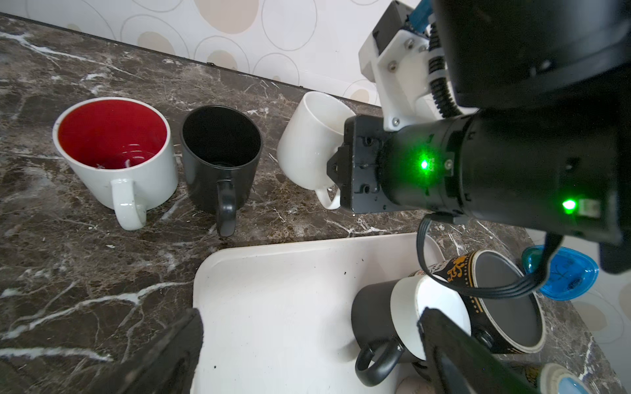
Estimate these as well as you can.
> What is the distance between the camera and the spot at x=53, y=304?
It's about 194 mm away.
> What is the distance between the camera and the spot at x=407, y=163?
It's about 139 mm away.
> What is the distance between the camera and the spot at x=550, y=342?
It's about 398 mm away.
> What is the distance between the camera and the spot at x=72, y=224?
It's about 225 mm away.
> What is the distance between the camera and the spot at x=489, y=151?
It's about 99 mm away.
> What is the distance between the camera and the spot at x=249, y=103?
It's about 405 mm away.
